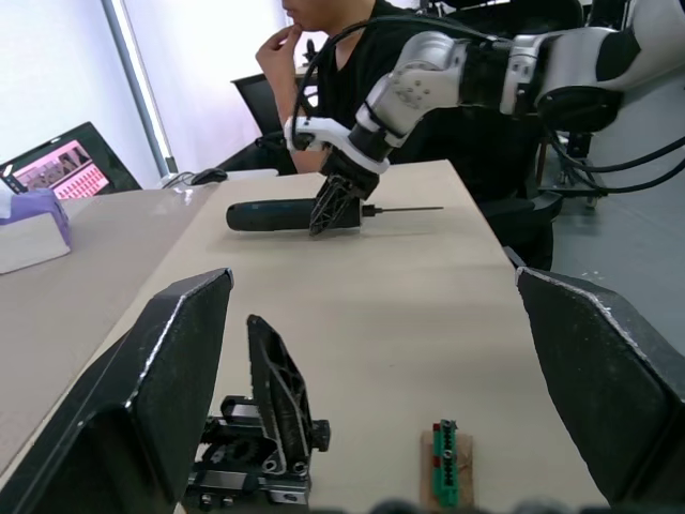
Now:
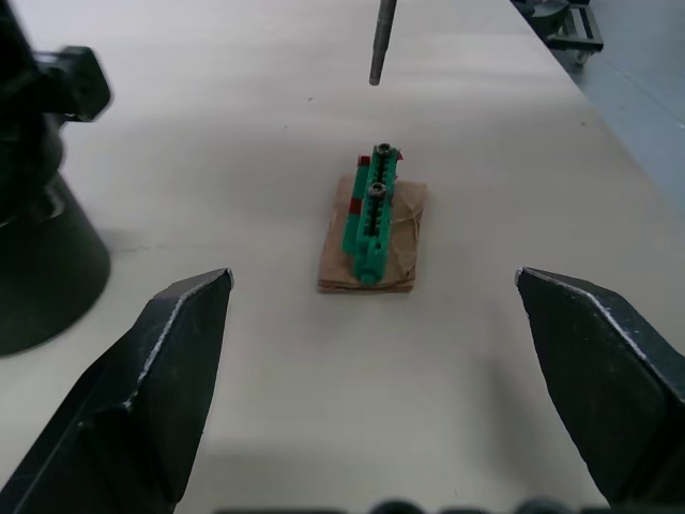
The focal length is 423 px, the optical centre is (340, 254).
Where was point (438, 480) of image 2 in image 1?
out of view
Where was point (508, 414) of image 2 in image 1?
out of view
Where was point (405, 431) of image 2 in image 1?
out of view
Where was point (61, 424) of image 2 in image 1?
on the gripper
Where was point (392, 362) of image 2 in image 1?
out of view
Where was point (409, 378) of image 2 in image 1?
out of view
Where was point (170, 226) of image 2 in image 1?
[334, 473]
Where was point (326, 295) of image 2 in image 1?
out of view
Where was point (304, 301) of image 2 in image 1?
out of view
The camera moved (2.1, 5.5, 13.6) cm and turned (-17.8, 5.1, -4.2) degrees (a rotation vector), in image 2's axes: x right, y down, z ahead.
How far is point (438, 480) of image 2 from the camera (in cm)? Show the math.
Same point in image 1: out of view, so can't triangulate
Estimated depth ~ 8.6 cm
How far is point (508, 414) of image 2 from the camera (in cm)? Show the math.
Same point in image 1: out of view, so can't triangulate
Estimated depth ~ 9.4 cm
